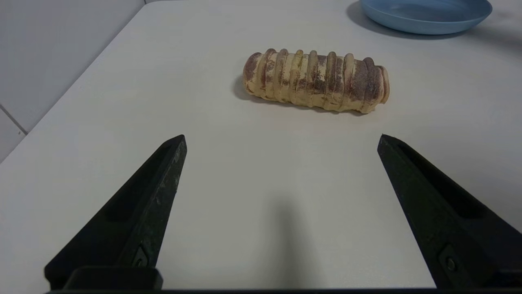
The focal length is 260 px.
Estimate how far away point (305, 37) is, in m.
0.385
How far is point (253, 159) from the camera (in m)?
0.227
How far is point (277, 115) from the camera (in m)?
0.265
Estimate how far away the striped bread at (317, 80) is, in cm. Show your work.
Physical span ≈ 14.3 cm
Edges: (242, 74), (389, 86)
Span in the image = √((389 − 242)² + (86 − 74)²) = 147 px
Distance = focal length × physical span / span in the image = 260 × 14.3 / 147 = 25.3 cm
